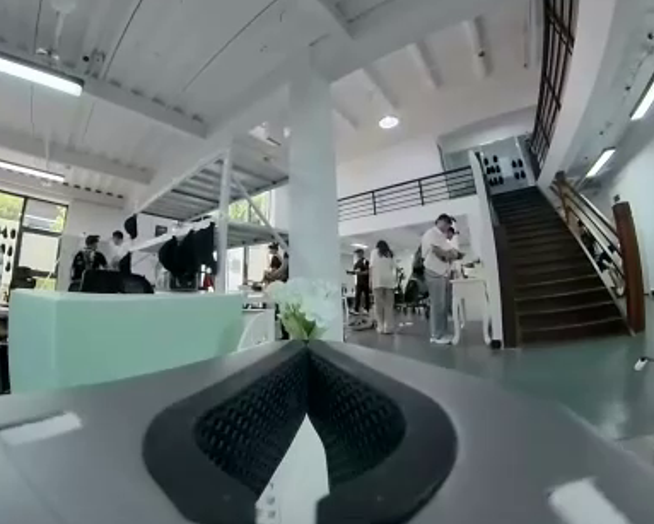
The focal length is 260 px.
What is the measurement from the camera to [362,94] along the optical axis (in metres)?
5.58

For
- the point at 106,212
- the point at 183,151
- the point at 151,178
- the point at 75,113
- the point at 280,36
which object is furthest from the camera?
the point at 106,212

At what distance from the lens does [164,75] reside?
64.67 inches

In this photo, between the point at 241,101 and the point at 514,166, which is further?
the point at 514,166

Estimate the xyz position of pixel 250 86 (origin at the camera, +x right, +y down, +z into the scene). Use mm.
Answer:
(-707, -1604, 1962)

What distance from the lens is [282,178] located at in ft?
5.88

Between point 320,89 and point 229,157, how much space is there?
920mm

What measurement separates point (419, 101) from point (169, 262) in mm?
7425

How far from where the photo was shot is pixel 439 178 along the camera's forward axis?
20.346 feet

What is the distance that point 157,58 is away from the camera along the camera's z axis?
143.8 cm

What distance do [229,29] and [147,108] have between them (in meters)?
1.22

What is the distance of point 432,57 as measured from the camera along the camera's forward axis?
468.7 centimetres

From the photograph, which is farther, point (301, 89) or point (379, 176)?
point (379, 176)

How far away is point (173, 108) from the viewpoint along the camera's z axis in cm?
209.2

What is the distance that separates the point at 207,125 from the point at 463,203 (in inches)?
216.99

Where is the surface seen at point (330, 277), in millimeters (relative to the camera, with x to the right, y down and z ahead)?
(20, 91, 1531)

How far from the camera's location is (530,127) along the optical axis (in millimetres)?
5321

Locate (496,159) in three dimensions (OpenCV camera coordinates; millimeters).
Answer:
(4880, -2706, 6294)

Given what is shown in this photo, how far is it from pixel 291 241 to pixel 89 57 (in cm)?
230.9

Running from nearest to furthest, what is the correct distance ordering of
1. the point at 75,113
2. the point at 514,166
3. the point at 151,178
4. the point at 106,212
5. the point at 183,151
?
1. the point at 75,113
2. the point at 183,151
3. the point at 151,178
4. the point at 106,212
5. the point at 514,166

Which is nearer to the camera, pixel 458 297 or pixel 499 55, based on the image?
pixel 458 297

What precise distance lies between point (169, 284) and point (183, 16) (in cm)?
205.7

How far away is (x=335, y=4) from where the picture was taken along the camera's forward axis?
3.928 feet
